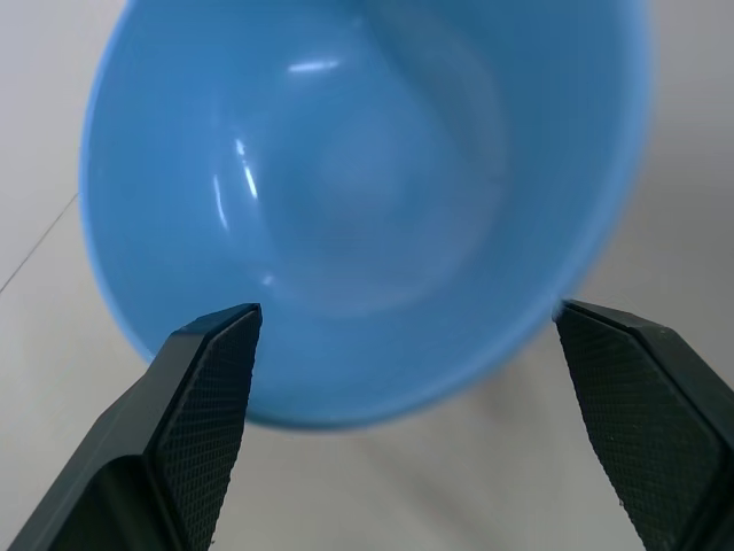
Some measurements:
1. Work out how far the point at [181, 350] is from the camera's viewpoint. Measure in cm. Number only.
7.3
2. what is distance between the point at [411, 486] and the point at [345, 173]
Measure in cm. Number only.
9.2
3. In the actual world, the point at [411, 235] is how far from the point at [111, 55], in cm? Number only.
9.6
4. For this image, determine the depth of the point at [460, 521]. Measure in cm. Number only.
11.3
